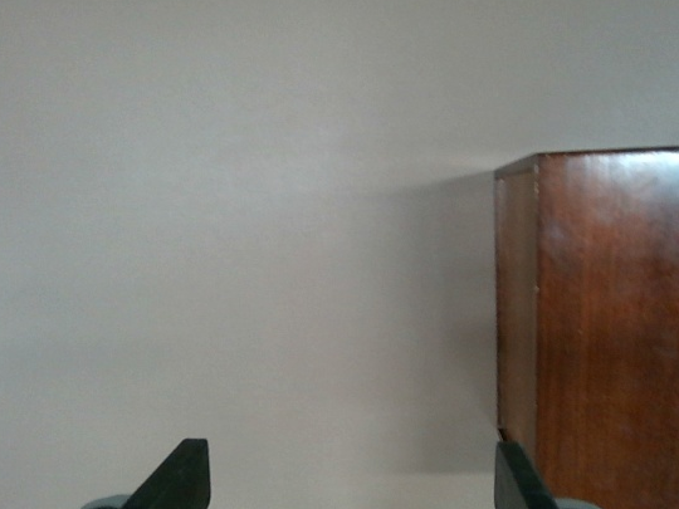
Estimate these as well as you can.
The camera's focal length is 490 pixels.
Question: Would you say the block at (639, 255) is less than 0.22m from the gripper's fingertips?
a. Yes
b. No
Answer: b.

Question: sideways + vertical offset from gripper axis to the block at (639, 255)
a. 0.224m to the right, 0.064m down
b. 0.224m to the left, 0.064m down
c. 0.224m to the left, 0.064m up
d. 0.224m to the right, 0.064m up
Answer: d.

